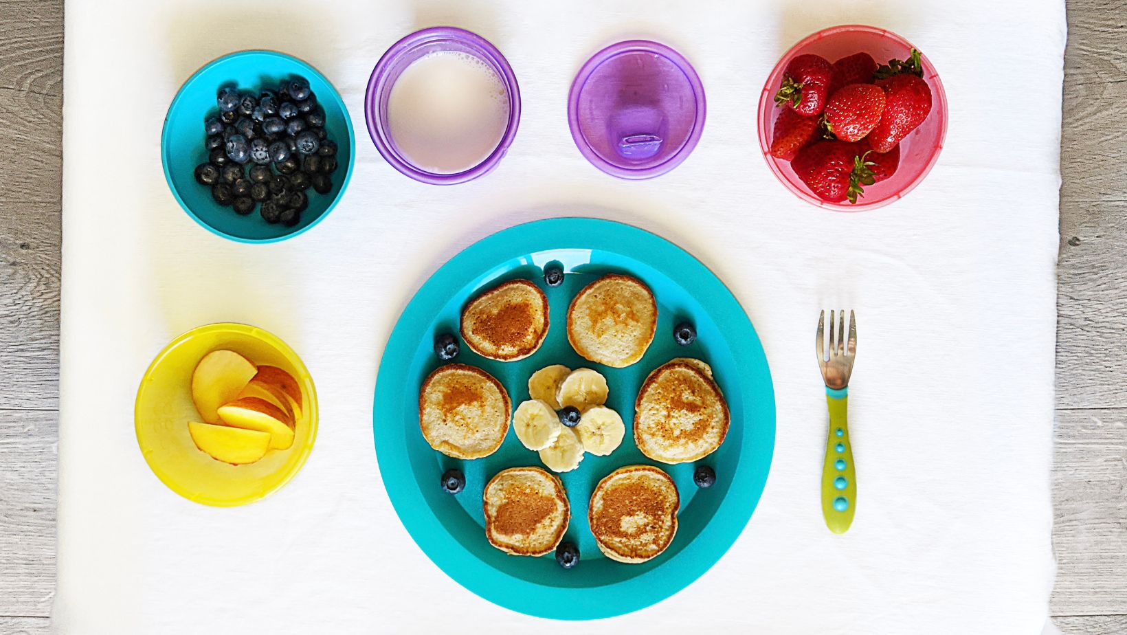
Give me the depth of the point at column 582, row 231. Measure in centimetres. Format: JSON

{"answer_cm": 52.6}

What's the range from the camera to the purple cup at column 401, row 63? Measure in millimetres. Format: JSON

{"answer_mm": 523}

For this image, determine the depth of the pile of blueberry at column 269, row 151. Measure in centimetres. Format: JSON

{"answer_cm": 50.0}

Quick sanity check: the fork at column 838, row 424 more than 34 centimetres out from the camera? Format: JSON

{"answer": true}

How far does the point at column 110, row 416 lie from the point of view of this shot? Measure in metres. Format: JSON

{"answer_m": 0.536}

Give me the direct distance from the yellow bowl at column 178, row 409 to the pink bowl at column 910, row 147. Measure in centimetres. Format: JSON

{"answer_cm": 47.8}

